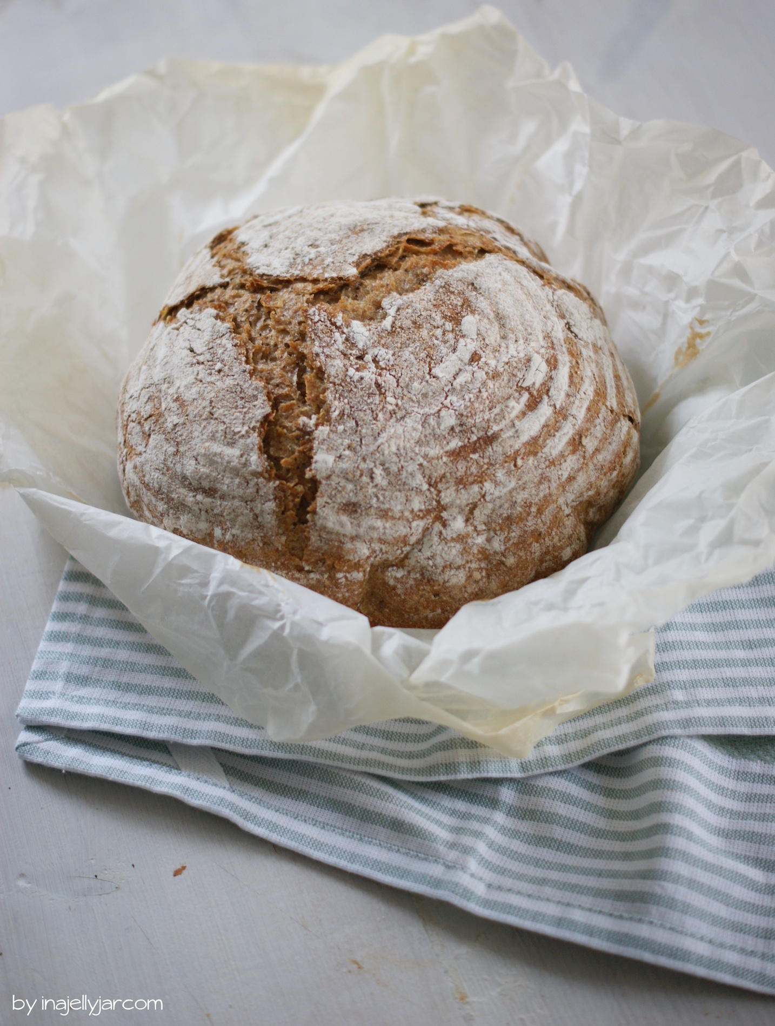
Question: How far would I have to move to get from the spot at [436, 587] to the crusty bread crust located at [381, 405] in a straight line?
Answer: Approximately 7.7 centimetres.

Question: How far would I have to move to get from the spot at [530, 195] to the spot at [53, 761] in a straight line?
Answer: Approximately 37.7 centimetres.

Question: quick check: the spot at [530, 195] or the spot at [436, 587] closer to cam?
Answer: The spot at [436, 587].

Question: What distance separates the crusty bread crust located at [381, 405] from the camera?
Answer: Approximately 43.7 centimetres.

Question: Has the spot at [160, 692] got more than 30 centimetres of space between it and the camera? Return a boolean.
Answer: True

